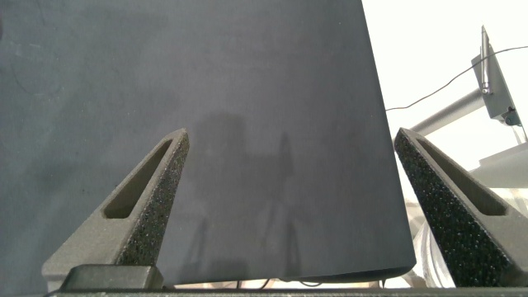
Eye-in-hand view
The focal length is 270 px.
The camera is 13 inches above the table.
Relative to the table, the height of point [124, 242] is 10 inches.
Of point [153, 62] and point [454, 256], point [454, 256] is higher.
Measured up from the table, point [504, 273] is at 10 inches.
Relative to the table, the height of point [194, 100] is 0 inches.
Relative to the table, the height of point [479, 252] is 10 inches.
